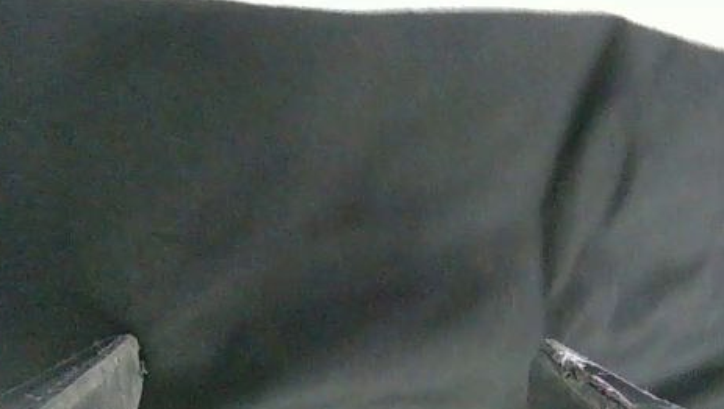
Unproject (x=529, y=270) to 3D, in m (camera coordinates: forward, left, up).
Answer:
(0.187, -0.046, -0.019)

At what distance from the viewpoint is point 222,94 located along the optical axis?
0.135m

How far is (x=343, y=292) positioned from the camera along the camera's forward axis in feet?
0.543

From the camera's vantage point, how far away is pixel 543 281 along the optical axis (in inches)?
7.50

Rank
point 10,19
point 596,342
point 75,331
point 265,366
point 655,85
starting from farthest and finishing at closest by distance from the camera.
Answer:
1. point 596,342
2. point 655,85
3. point 265,366
4. point 75,331
5. point 10,19

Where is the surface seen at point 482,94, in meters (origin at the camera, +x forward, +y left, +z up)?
(0.163, -0.028, 0.025)

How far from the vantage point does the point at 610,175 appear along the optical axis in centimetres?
18.9

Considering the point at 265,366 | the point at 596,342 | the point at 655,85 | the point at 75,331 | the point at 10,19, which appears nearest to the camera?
the point at 10,19

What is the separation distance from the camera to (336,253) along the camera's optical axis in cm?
16.1

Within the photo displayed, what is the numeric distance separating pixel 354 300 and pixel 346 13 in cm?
6.8

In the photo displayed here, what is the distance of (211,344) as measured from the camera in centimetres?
15.2

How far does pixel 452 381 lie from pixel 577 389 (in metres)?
0.070

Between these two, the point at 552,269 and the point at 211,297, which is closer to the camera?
the point at 211,297

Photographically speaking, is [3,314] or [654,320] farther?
[654,320]

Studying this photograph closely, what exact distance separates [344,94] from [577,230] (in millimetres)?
84

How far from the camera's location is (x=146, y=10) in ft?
0.403

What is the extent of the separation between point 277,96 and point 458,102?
4.5cm

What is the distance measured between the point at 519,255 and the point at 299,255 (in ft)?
0.208

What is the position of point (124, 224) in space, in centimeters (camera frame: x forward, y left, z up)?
(13.4, 4.8, -0.4)

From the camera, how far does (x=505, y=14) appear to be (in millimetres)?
157

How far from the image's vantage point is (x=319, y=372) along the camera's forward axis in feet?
0.544

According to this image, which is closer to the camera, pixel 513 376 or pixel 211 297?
pixel 211 297

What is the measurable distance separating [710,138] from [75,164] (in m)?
0.173
